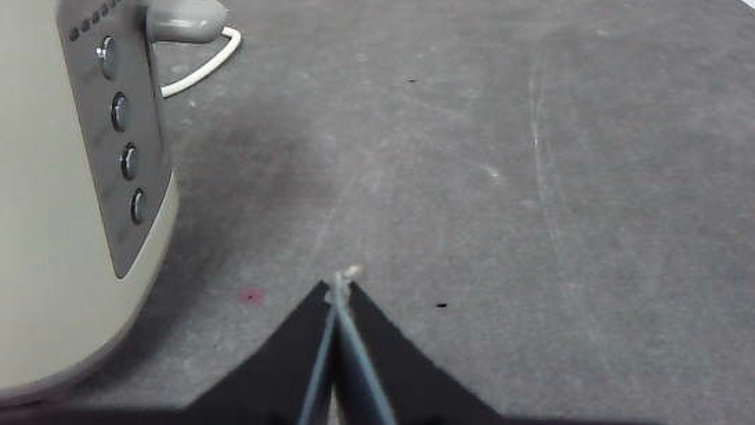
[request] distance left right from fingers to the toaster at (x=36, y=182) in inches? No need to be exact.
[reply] left 4
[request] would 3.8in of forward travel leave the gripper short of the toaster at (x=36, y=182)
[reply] No
